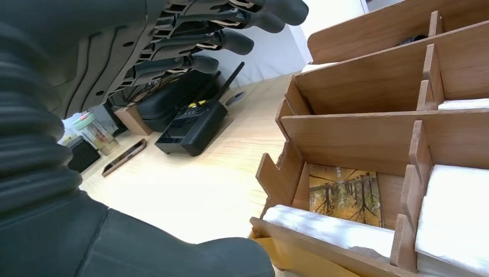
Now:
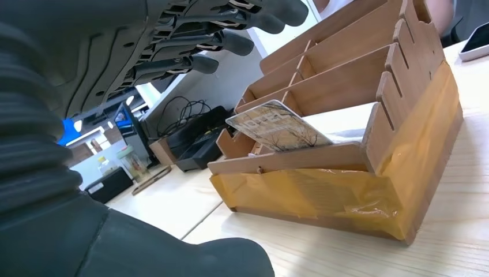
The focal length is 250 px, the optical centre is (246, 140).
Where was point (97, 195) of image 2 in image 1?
hidden
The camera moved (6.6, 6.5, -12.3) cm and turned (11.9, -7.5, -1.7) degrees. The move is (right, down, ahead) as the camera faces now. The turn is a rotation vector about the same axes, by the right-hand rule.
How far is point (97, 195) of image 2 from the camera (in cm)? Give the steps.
Match in image 1: hidden, so can't triangulate
Depth ≈ 113.8 cm
